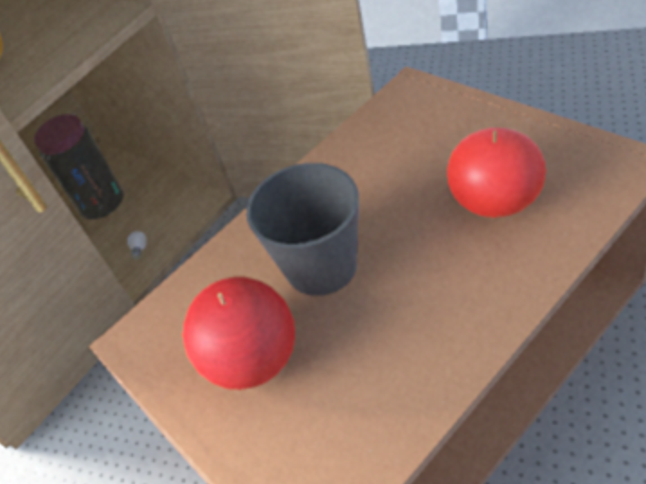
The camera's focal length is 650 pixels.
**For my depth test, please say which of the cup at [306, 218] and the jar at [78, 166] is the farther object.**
The jar

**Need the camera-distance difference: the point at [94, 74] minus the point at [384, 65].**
-0.157 m

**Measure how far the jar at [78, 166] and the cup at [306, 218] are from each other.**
0.395 m

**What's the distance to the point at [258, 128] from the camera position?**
0.761 m

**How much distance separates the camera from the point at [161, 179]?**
0.911 m

